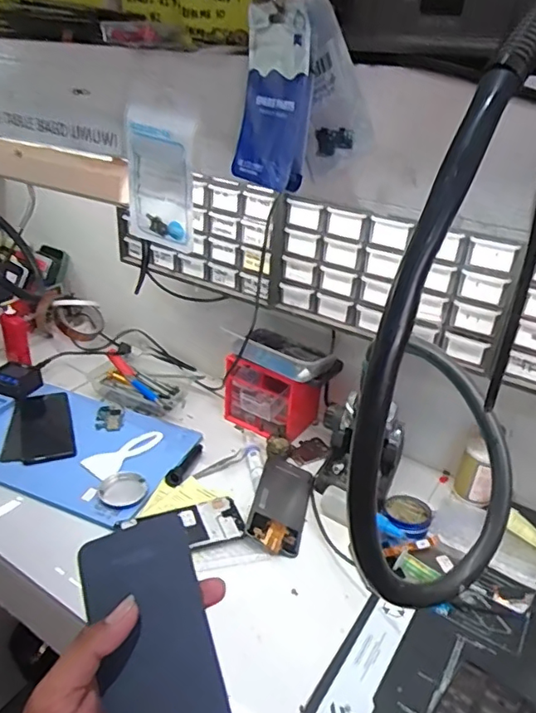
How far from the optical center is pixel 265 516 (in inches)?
27.73

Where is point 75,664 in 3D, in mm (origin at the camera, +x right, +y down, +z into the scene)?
(-107, 171, 298)

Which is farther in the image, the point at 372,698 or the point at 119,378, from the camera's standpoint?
the point at 119,378

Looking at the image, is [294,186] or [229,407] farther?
[229,407]

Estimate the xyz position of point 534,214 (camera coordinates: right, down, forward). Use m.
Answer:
(0.173, -0.092, 0.363)

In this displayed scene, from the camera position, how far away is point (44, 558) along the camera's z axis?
1.369 meters

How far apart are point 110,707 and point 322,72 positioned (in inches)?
16.75

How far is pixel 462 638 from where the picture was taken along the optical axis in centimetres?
58.2

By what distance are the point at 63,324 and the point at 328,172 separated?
72.5 cm

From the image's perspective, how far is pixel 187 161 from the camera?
1.609ft

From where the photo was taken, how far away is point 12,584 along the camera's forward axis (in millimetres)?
791

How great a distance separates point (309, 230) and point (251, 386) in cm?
27.6

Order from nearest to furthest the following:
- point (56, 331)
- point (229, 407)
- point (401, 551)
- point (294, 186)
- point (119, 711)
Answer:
point (119, 711), point (294, 186), point (401, 551), point (229, 407), point (56, 331)

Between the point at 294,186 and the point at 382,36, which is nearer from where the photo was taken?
the point at 382,36

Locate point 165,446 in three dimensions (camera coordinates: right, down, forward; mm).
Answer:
(-156, 137, 827)

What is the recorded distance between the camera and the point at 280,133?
1.355ft

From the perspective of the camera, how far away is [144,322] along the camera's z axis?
1.082m

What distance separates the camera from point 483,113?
26.2 centimetres

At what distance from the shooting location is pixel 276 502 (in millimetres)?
868

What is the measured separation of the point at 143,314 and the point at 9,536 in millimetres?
681

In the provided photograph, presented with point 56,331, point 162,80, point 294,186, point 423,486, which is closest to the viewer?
point 294,186

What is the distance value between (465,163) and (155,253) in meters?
0.622

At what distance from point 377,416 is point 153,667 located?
206 mm
